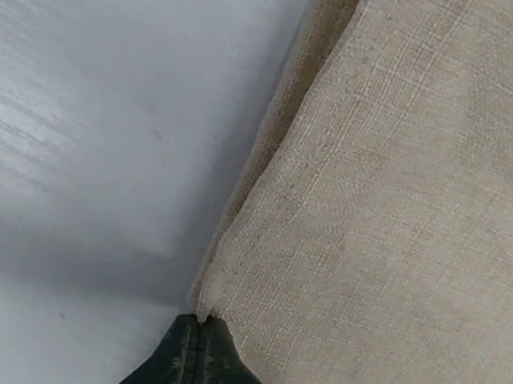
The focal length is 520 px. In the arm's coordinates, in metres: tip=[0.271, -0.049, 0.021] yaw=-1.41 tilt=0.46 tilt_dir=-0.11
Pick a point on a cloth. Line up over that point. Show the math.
Cloth: pixel (427, 256)
Spot straight below the gripper: (199, 312)
Error right in the picture ≈ 0.070 m
Error up in the picture ≈ 0.014 m
Picture right, in the arm's axes = (cos(yaw), sin(yaw)) = (cos(-1.41), sin(-1.41)) = (0.160, -0.987)
Picture up, in the arm's axes = (-sin(yaw), cos(yaw)) = (0.987, 0.160)
Move = error right × picture right + error up × picture up = 0.070 × (0.160, -0.987) + 0.014 × (0.987, 0.160) = (0.025, -0.067) m
Target = tip + move = (0.271, -0.049) + (0.025, -0.067) = (0.296, -0.116) m
Distance to move = √(0.025² + (-0.067)²) = 0.072 m
Already lined up (within 0.02 m)? 0.072 ≥ 0.02, so no
